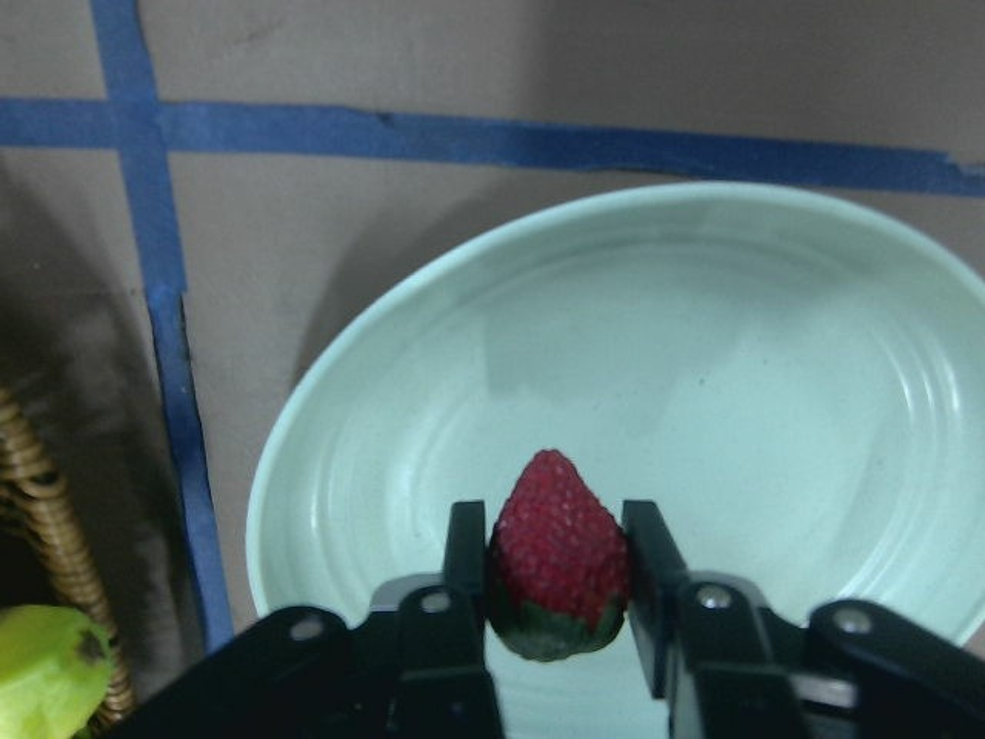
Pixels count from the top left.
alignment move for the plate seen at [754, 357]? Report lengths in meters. right 0.048; up 0.037
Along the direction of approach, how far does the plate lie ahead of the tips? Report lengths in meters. 0.021
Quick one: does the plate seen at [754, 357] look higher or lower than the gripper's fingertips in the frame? higher
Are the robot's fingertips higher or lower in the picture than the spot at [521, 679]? higher
